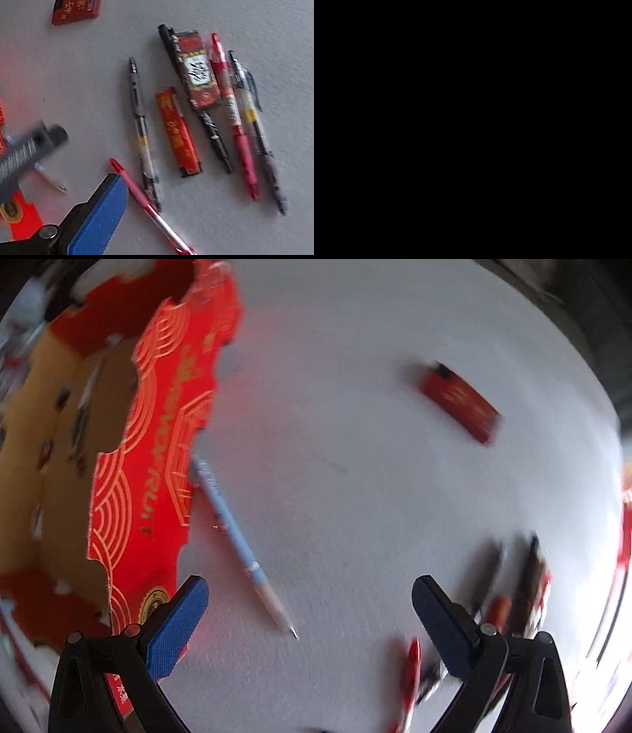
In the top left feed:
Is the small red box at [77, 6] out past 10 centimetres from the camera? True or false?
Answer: True
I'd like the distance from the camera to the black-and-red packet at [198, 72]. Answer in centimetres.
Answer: 21.5 centimetres
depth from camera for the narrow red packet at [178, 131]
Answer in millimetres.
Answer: 231 millimetres
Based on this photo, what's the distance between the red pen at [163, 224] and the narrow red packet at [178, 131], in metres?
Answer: 0.090 metres
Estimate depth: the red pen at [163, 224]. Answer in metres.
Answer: 0.243 metres
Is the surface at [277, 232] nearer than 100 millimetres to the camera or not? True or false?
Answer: False
